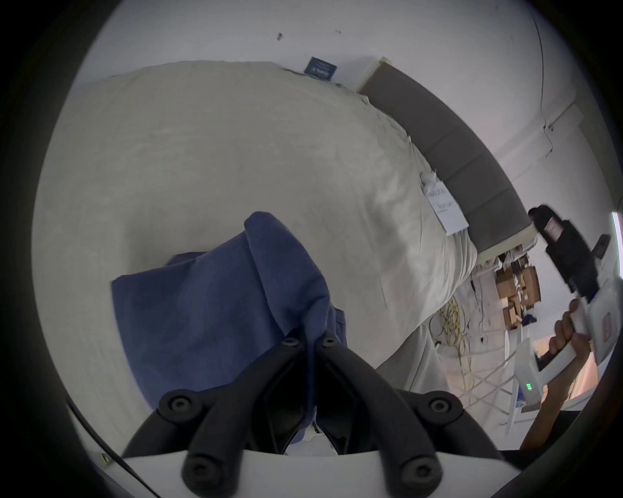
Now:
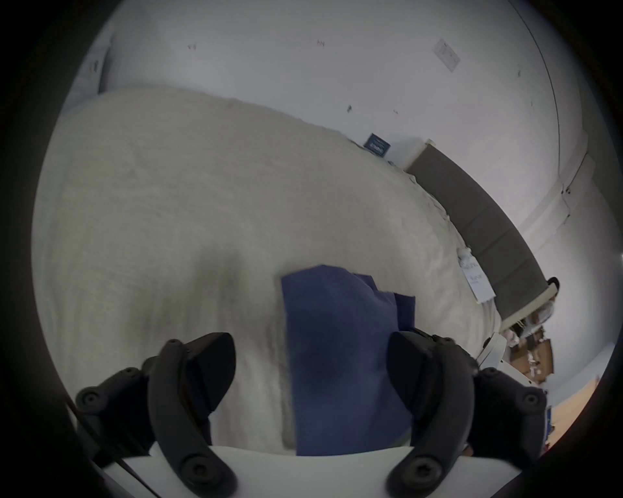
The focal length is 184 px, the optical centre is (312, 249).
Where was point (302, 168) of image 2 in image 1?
[175, 133]
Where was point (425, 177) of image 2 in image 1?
[380, 97]
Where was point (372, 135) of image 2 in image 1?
[313, 59]
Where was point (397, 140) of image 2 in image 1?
[345, 61]
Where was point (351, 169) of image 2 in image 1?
[257, 104]
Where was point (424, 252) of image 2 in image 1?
[365, 184]
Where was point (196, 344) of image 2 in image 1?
on the gripper
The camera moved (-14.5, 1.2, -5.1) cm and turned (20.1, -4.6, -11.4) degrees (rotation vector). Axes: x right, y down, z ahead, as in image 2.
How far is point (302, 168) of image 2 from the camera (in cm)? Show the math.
Match in image 1: (175, 133)
Lens distortion: too large to triangulate
Depth ≈ 32.0 cm
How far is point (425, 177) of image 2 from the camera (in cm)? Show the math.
Match in image 1: (380, 97)
Lens distortion: too large to triangulate
Depth ≈ 93.9 cm
